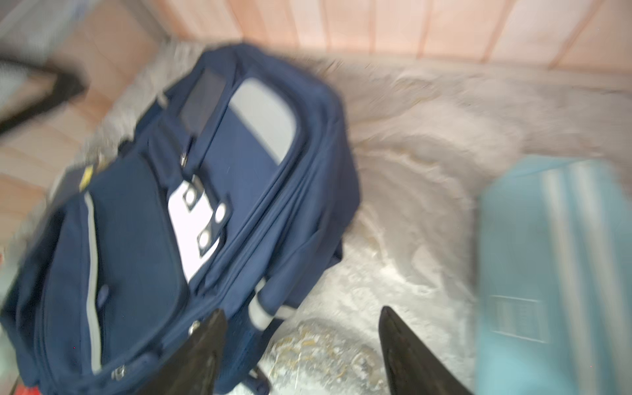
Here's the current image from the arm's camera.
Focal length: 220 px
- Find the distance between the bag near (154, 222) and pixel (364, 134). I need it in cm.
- Approximately 26.9cm.
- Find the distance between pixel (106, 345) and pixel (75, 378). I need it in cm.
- Approximately 3.2cm.
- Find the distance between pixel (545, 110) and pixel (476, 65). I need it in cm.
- Approximately 9.2cm.
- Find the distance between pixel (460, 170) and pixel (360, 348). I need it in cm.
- Approximately 18.8cm.
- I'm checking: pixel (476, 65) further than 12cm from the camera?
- Yes
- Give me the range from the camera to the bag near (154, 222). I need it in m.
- The bag near (154, 222) sits about 0.255m away.
